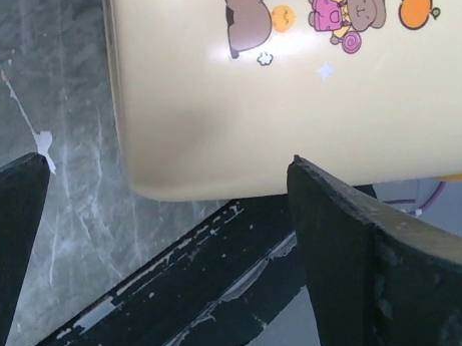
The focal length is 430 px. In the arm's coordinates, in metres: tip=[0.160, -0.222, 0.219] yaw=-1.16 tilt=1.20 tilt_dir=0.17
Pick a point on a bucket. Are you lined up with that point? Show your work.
Bucket: pixel (357, 11)
Where the gripper would land if it went straight down: (27, 191)
Gap right in the picture ≈ 0.084 m
Gap up in the picture ≈ 0.072 m
Picture right, in the arm's axes = (cos(yaw), sin(yaw)) = (cos(-1.16), sin(-1.16)) = (0.399, -0.917)
Picture up, in the arm's axes = (-sin(yaw), cos(yaw)) = (0.917, 0.399)
Move = gap right × picture right + gap up × picture up = 0.084 × (0.399, -0.917) + 0.072 × (0.917, 0.399) = (0.100, -0.048) m
Target = tip + move = (0.160, -0.222) + (0.100, -0.048) = (0.260, -0.270) m
Distance to move = √(0.100² + (-0.048)²) = 0.111 m
Lined up (within 0.02 m)? 0.111 ≥ 0.02, so no
